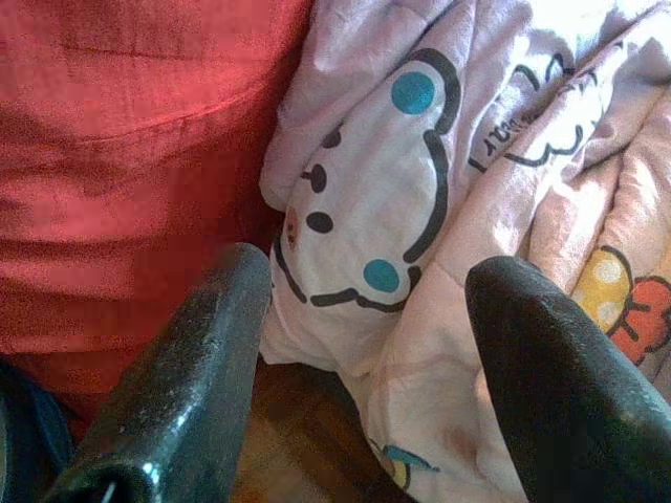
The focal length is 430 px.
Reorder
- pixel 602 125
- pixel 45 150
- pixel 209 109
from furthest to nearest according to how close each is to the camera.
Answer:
1. pixel 602 125
2. pixel 209 109
3. pixel 45 150

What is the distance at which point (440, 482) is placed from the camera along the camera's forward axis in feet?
1.134

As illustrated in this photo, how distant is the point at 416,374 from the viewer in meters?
0.303

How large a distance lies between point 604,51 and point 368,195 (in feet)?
0.609

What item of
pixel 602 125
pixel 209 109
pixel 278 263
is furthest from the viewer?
pixel 278 263

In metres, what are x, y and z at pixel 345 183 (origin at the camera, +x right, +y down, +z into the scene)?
(0.006, -0.048, 0.308)

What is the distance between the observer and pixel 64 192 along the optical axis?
22.9 centimetres

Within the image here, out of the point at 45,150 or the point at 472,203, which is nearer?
the point at 45,150

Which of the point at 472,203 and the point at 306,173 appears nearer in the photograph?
the point at 472,203

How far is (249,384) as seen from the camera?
0.270 ft

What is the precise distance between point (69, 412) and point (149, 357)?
0.440 meters

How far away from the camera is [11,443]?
30.1 cm

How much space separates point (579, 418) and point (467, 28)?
10.42 inches

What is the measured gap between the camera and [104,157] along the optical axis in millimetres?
222

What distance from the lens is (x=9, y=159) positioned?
188mm

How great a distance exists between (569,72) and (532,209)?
0.374 feet

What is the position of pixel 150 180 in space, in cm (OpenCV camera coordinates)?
(-12.0, -4.4, 27.2)

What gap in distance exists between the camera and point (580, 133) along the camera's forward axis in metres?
0.276

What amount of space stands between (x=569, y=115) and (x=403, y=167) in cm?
11.3

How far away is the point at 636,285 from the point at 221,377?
0.859 ft

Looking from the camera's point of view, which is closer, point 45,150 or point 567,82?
point 45,150

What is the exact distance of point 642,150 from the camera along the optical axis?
279 millimetres

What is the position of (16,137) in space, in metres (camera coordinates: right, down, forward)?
(-0.136, -0.047, 0.178)
